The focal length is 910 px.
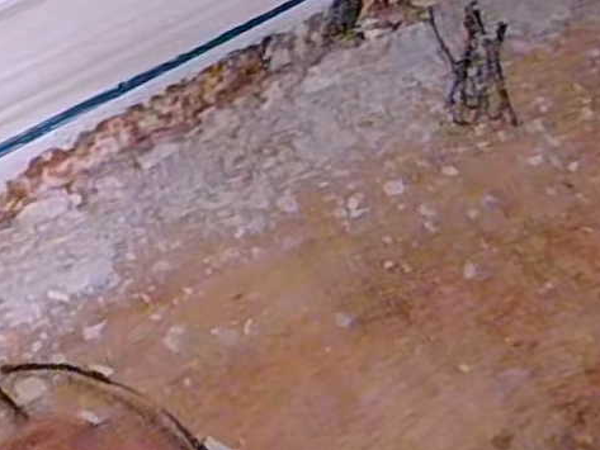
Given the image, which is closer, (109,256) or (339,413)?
(339,413)

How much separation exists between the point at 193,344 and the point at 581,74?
385mm

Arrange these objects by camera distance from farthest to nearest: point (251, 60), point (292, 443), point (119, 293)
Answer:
point (251, 60), point (119, 293), point (292, 443)

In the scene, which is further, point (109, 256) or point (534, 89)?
point (534, 89)

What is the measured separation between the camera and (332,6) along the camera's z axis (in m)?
0.72

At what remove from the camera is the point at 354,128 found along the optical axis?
27.05 inches

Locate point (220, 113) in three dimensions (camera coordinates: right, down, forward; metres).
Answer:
(-0.062, -0.086, 0.689)

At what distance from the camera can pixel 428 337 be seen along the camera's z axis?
56.2 cm

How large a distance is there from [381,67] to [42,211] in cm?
29.9

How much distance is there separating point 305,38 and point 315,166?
122 mm

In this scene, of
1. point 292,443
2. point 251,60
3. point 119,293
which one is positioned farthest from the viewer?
point 251,60

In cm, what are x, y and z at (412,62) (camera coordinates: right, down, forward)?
(9.2, -13.4, 74.1)

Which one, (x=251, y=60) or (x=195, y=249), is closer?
(x=195, y=249)

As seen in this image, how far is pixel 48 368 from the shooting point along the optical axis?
53.9cm

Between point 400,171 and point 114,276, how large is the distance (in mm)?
216

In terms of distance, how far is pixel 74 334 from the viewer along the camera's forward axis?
557mm

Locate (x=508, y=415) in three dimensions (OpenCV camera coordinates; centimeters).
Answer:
(11.3, 10.3, 52.4)

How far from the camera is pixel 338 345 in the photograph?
559 millimetres

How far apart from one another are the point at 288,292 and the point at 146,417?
0.12 meters

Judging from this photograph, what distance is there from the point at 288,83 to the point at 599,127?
236 mm

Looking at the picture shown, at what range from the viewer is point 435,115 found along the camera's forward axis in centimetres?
69.5

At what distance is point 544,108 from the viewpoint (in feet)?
2.28

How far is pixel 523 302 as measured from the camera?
0.57m
